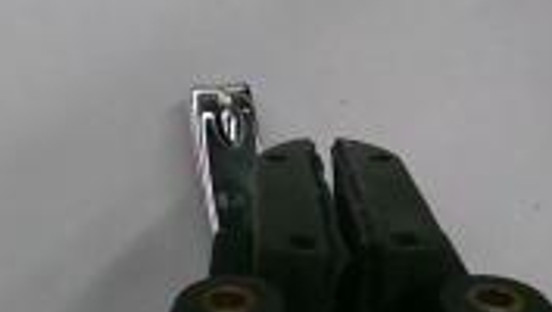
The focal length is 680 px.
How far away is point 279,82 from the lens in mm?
146

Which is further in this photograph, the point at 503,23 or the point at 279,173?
the point at 503,23

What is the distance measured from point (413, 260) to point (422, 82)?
0.079 m

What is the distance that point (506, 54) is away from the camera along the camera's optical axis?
15.9cm

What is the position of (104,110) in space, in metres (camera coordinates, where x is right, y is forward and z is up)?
(-0.034, 0.137, 0.009)

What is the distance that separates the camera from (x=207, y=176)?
12.9 centimetres

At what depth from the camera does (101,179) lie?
130 millimetres

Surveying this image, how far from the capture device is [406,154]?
0.143 meters

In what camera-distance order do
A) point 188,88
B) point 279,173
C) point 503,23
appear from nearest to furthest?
point 279,173 < point 188,88 < point 503,23

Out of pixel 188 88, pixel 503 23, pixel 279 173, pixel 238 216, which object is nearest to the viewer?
pixel 279 173

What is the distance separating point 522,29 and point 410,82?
3.4 cm

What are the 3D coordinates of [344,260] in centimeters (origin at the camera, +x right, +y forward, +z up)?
(0.9, 8.6, -1.3)

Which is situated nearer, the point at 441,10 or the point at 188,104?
the point at 188,104

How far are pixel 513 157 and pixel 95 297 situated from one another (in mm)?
92

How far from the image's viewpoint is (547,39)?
6.40 inches

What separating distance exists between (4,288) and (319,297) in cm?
6.7

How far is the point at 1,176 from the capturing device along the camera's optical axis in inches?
5.03

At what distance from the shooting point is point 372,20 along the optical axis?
15.6cm

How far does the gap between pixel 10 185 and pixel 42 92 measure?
0.021m

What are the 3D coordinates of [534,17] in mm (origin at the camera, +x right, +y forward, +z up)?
(62, 165, 33)

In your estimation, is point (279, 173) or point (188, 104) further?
point (188, 104)

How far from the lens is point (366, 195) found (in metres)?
0.091
